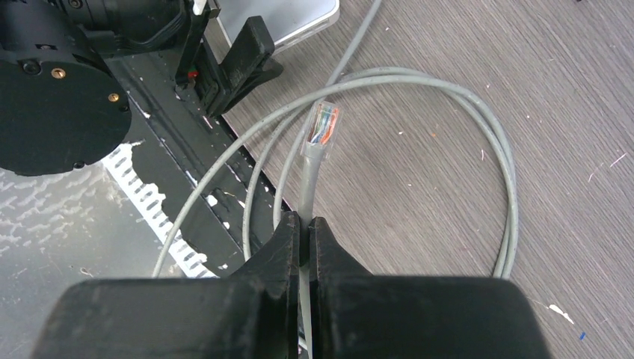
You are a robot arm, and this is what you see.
- For this image, is the surface at (x=379, y=143) less than 20 in away from the camera? Reply YES or NO.
= YES
- Range to the surface at (x=221, y=84) in inches?
= 8.8
- Give me the depth of the surface at (x=34, y=221). Measure in inches.
= 13.8
- Estimate how far from the lens the surface at (x=339, y=289) is. Measure in inches.
= 1.4
- When you look at this photo, can you tell me which of the two, the surface at (x=558, y=333) or the surface at (x=274, y=247), is positioned farther away from the camera that took it?
= surface at (x=558, y=333)
- Depth of the surface at (x=28, y=185) from the viewer in inches?
= 13.7
- Not the pixel distance, the real one: how far is the surface at (x=379, y=143) from the surface at (x=274, y=247) in inches?
= 8.8
- How far are the surface at (x=28, y=185) and the surface at (x=339, y=289) from each other in inches?
= 17.3
